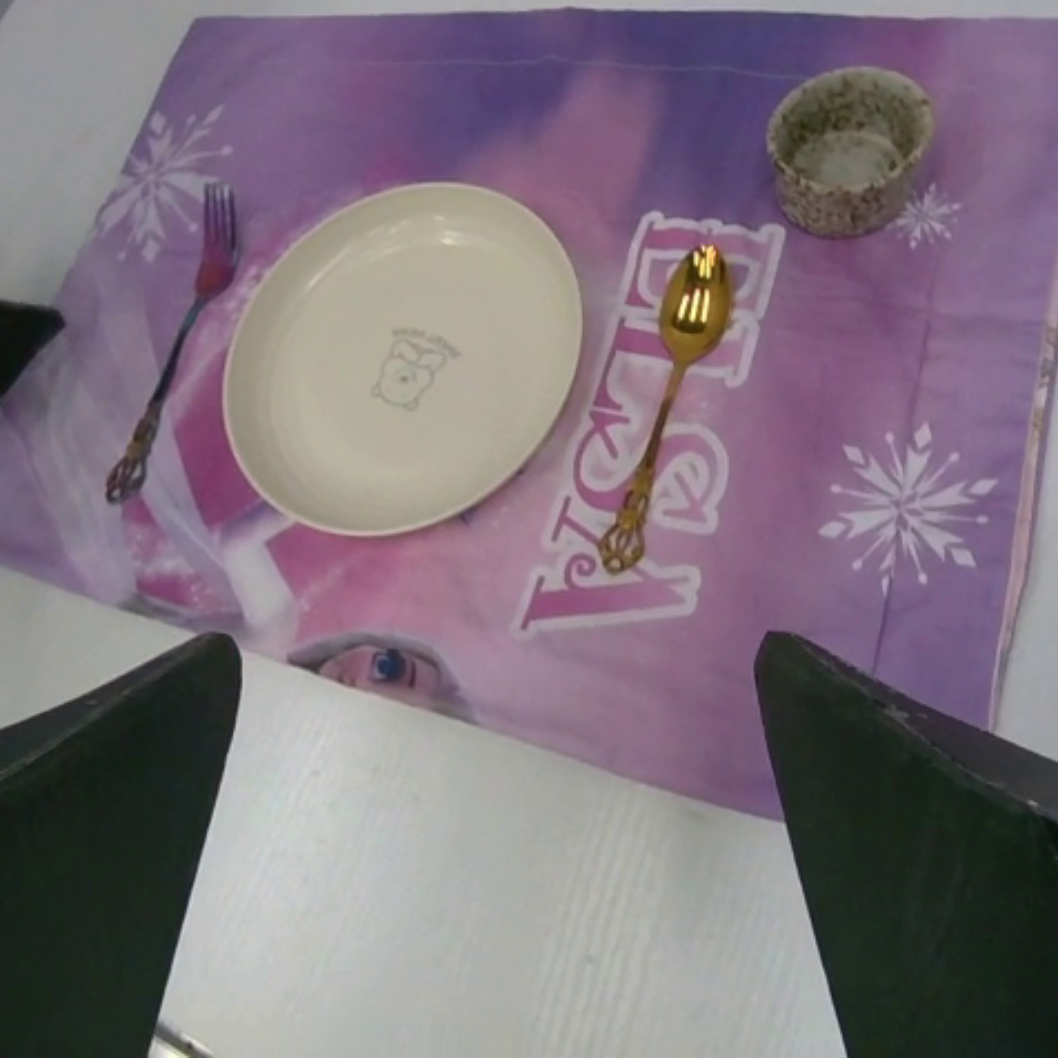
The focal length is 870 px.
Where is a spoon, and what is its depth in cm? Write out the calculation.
Pixel: (699, 292)
Endpoints: (627, 568), (712, 246)
Size in the image = sqrt((712 - 627)^2 + (568 - 246)^2) = 333 px
Physical size ≈ 15.8 cm
Depth = focal length * physical size / size in the image = 870 * 15.8 / 333 = 41.3 cm
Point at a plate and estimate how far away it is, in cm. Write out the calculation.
Pixel: (401, 367)
Endpoints: (265, 498), (541, 221)
Size in the image = sqrt((541 - 265)^2 + (498 - 221)^2) = 391 px
Physical size ≈ 19.9 cm
Depth = focal length * physical size / size in the image = 870 * 19.9 / 391 = 44.3 cm
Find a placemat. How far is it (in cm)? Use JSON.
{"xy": [852, 458], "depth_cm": 37.9}
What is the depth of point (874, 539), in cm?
36.5
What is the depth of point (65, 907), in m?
0.092
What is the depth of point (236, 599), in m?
0.448
